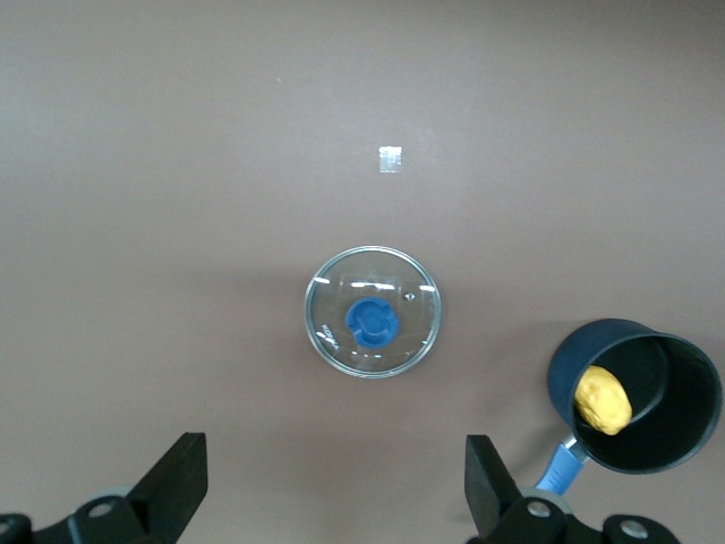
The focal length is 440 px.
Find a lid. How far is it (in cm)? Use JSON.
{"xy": [374, 300], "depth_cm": 50.2}
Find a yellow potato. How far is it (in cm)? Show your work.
Position in the image: (603, 405)
Endpoints: (584, 419), (620, 384)
Size in pixels = sqrt((620 - 584)^2 + (419 - 384)^2) = 50 px
Physical size: about 6.0 cm
Distance from the camera = focal length * physical size / size in pixels = 440 * 6.0 / 50 = 52.8 cm
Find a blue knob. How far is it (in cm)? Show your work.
Position in the image: (374, 323)
Endpoints: (359, 299), (385, 344)
Size in pixels = sqrt((385 - 359)^2 + (344 - 299)^2) = 52 px
Physical size: about 6.0 cm
Distance from the camera = focal length * physical size / size in pixels = 440 * 6.0 / 52 = 50.8 cm
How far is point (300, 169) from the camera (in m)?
0.527
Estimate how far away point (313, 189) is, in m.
0.531
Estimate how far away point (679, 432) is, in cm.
51.4
